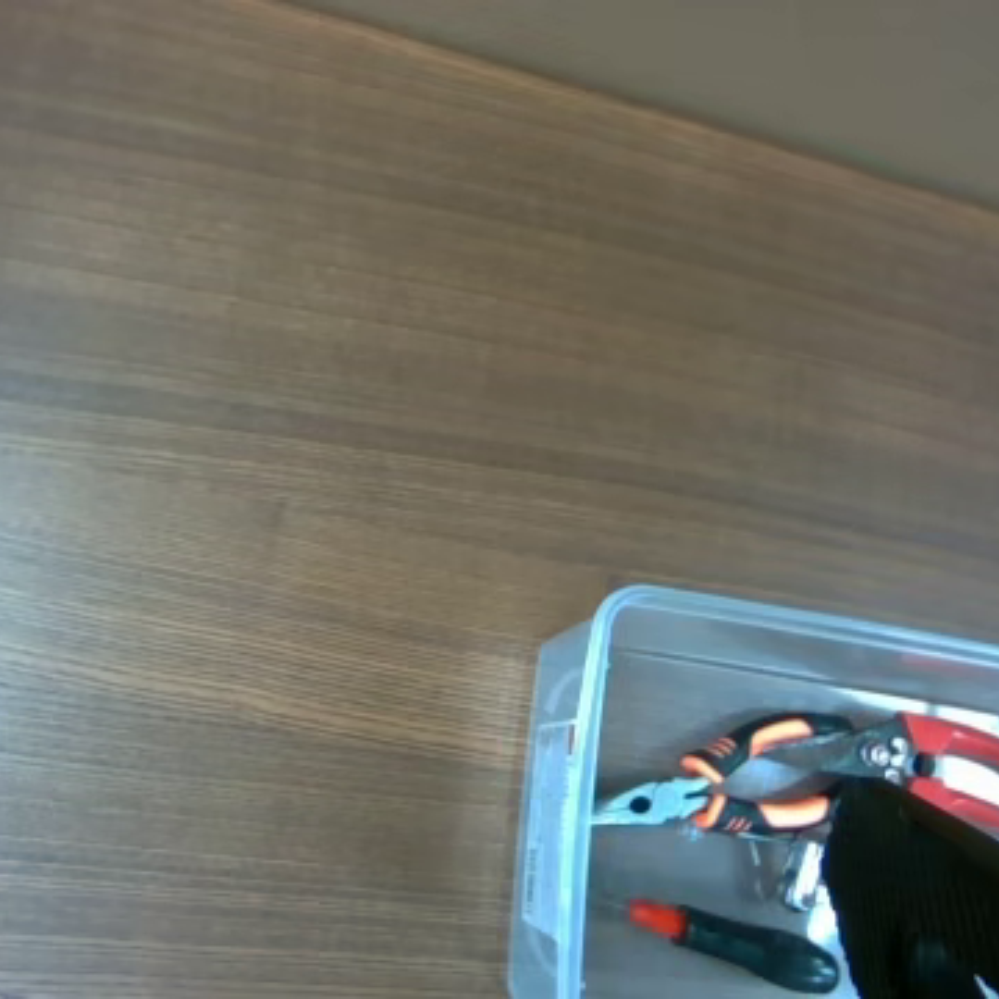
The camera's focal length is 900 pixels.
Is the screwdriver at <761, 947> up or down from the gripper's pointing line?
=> Move down.
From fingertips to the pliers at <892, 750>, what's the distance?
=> That's about 418 millimetres.
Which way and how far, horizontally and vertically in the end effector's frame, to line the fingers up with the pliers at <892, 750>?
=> Move the gripper 231 millimetres to the right and 226 millimetres down.
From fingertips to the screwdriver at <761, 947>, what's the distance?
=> That's about 385 millimetres.
